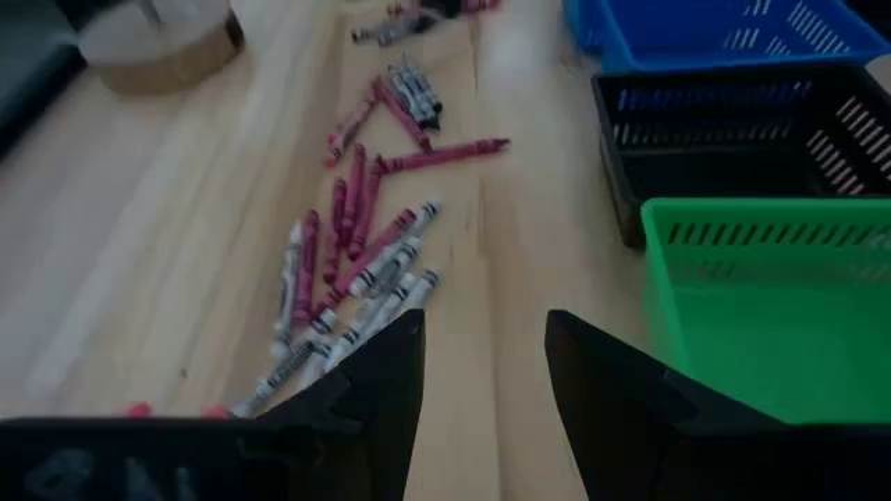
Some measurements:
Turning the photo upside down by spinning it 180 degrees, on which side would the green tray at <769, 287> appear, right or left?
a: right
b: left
b
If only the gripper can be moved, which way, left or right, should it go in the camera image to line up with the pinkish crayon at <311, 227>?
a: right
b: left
b
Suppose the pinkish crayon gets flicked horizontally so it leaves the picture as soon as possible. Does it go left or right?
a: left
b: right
a
